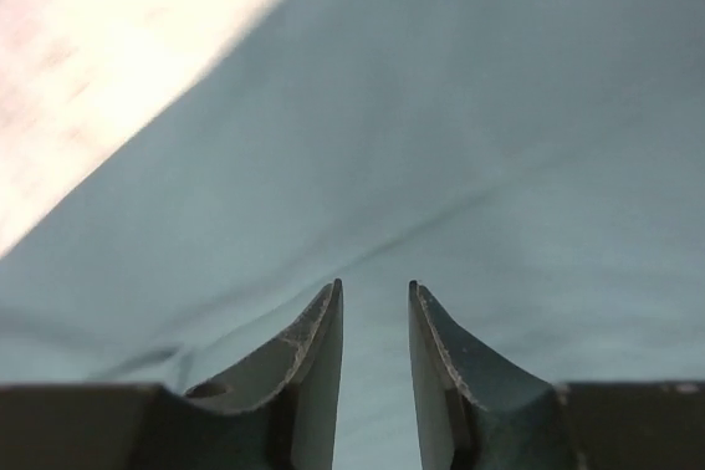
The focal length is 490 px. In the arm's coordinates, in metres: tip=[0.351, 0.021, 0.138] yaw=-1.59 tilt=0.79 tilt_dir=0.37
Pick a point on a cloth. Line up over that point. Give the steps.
Cloth: pixel (522, 121)
Spot straight below the gripper: (457, 233)
Error right in the picture ≈ 0.033 m
Error up in the picture ≈ 0.059 m
Picture right, in the arm's axes = (cos(yaw), sin(yaw)) = (cos(-1.59), sin(-1.59)) = (-0.019, -1.000)
Picture up, in the arm's axes = (-sin(yaw), cos(yaw)) = (1.000, -0.019)
Move = error right × picture right + error up × picture up = 0.033 × (-0.019, -1.000) + 0.059 × (1.000, -0.019) = (0.058, -0.034) m
New position = tip + move = (0.351, 0.021) + (0.058, -0.034) = (0.409, -0.013) m
Length of the move = √(0.058² + (-0.034)²) = 0.067 m
Lined up before moving (within 0.02 m)? 0.067 ≥ 0.02, so no
